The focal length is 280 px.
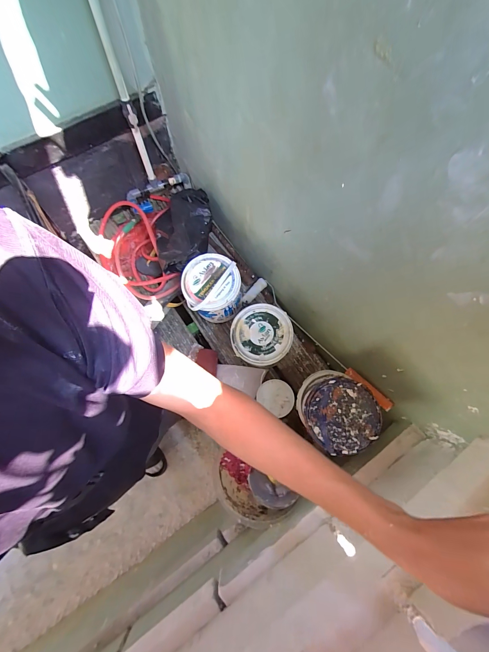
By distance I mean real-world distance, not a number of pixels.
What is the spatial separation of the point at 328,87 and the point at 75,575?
1895 millimetres

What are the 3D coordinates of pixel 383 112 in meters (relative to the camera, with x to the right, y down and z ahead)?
(0.163, -0.251, 0.332)

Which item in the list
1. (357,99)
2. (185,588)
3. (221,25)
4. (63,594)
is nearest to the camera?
(357,99)

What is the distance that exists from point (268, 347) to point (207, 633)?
0.621 metres

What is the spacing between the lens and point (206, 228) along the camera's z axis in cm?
93.0

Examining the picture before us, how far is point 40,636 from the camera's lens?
3.826 feet

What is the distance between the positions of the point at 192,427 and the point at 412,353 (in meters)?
1.163

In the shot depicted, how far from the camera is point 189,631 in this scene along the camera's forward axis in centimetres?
58.0

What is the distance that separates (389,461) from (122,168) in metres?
1.177

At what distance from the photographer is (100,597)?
1.200 m

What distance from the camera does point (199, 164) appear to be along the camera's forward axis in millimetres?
974

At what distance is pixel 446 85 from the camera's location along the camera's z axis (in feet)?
0.876

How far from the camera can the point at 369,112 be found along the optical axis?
344 millimetres

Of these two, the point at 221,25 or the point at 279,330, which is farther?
the point at 279,330

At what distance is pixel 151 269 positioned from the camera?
3.521ft

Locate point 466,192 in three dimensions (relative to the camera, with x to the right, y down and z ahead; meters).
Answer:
(0.245, -0.148, 0.313)

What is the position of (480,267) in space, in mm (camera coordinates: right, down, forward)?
(289, -72, 347)

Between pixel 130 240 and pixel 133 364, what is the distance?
3.166 ft

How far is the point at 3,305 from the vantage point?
0.166m

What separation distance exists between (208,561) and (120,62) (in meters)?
1.412

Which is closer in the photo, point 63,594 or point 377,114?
point 377,114

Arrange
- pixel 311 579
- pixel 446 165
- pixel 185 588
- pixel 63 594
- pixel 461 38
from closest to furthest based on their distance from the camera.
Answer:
1. pixel 461 38
2. pixel 446 165
3. pixel 311 579
4. pixel 185 588
5. pixel 63 594

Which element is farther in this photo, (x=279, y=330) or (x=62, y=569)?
(x=62, y=569)
